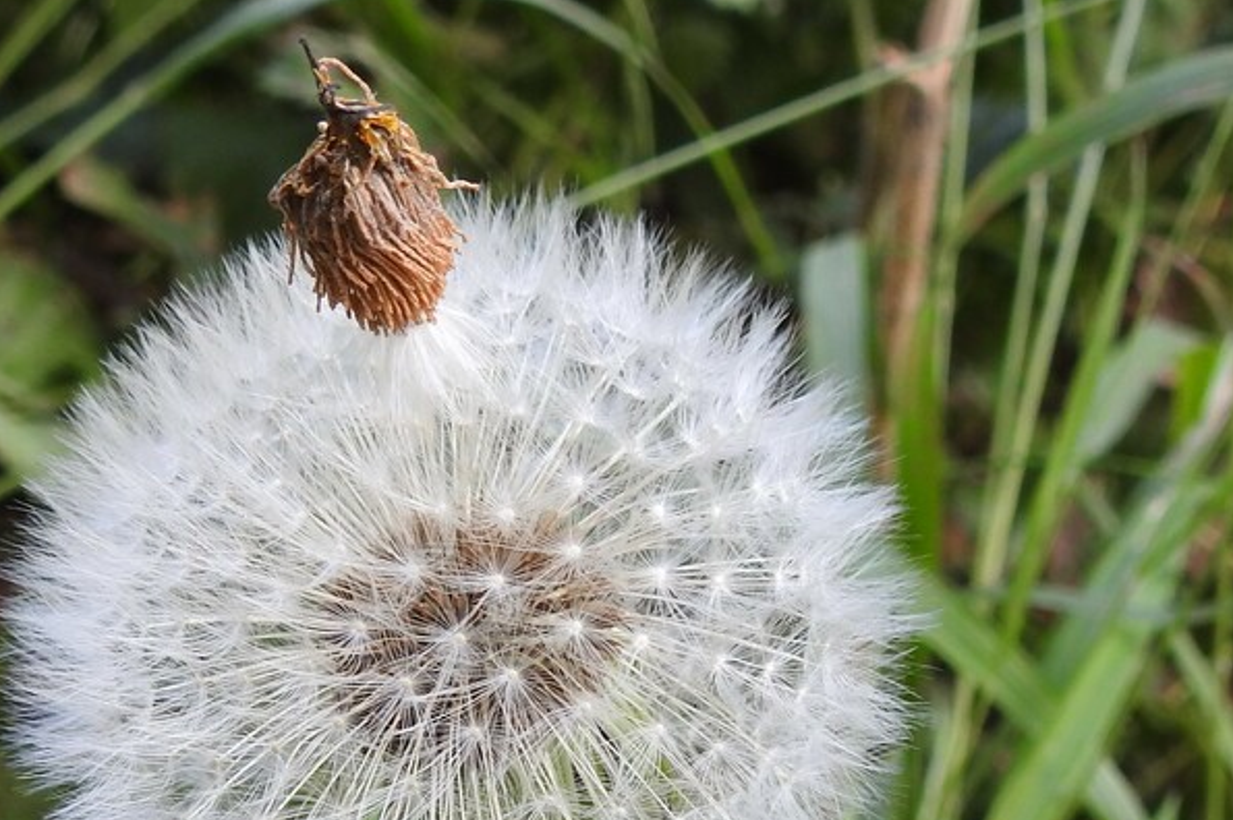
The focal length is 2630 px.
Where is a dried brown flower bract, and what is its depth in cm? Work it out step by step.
Location: (369, 208)
Endpoints: (305, 44), (400, 330)
Apparent span = √((400 - 305)² + (330 - 44)²) = 301 px
Actual span ≈ 1.5 cm
Depth = focal length × actual span / apparent span = 2630 × 1.5 / 301 = 13.1 cm
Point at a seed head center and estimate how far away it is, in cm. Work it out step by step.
Location: (469, 632)
Endpoints: (326, 657), (626, 605)
Apparent span = √((626 - 326)² + (657 - 605)²) = 304 px
Actual span ≈ 1.5 cm
Depth = focal length × actual span / apparent span = 2630 × 1.5 / 304 = 13.0 cm
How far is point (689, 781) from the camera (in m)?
0.131
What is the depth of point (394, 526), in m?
0.136
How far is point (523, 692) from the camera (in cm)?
13.2
